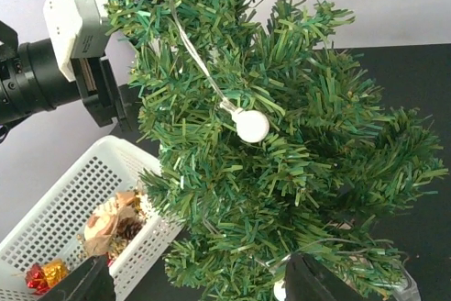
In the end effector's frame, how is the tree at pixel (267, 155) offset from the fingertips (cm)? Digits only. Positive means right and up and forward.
[+4.1, -2.7, +12.1]

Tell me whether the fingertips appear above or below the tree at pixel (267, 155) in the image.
Below.

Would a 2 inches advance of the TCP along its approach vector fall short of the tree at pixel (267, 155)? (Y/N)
Y.

